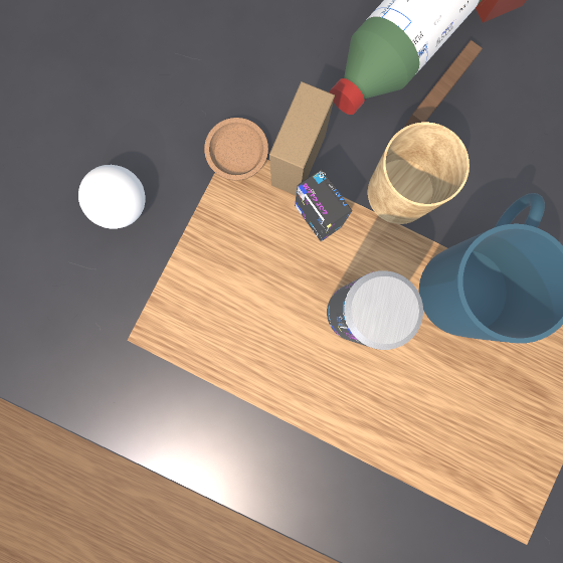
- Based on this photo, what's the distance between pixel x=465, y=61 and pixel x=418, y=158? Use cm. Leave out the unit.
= 9.7
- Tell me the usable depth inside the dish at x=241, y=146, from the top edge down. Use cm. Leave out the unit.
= 0.9
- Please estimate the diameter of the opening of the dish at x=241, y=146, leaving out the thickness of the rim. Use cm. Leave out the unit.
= 5.1
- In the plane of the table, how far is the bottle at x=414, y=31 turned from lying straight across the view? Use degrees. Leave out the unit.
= 49
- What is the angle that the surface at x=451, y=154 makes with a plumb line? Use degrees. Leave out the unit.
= 2
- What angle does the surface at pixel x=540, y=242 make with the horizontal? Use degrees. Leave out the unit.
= 90
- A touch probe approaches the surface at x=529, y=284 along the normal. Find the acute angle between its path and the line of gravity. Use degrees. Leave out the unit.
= 89
